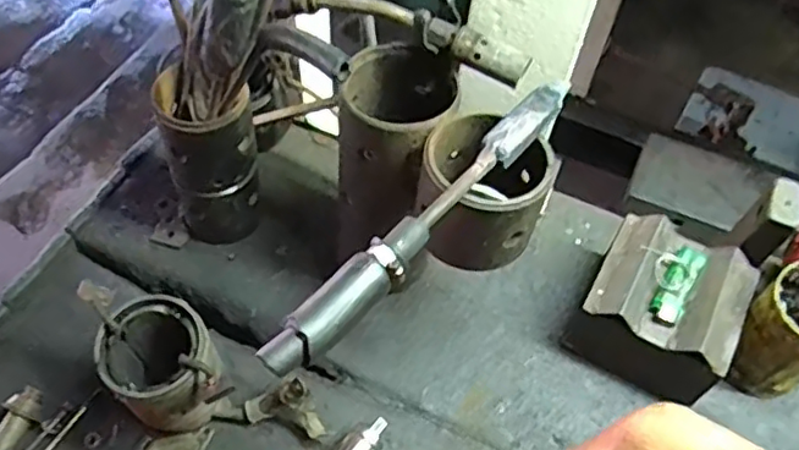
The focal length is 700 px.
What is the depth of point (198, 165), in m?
0.620
